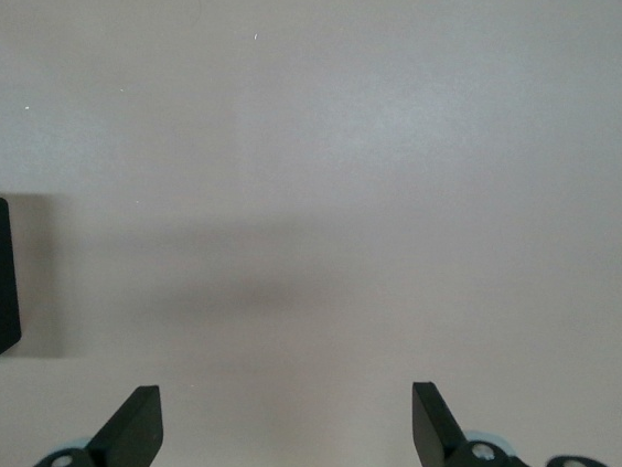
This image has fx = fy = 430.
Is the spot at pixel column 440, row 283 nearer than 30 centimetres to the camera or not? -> No
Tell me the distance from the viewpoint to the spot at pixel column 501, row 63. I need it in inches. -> 22.1 inches
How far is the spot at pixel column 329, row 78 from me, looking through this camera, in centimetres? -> 57.7 centimetres
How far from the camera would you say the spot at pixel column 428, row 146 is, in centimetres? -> 58.5 centimetres
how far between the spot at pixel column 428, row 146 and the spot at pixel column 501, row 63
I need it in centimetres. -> 14.2 centimetres
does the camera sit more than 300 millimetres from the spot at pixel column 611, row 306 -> Yes
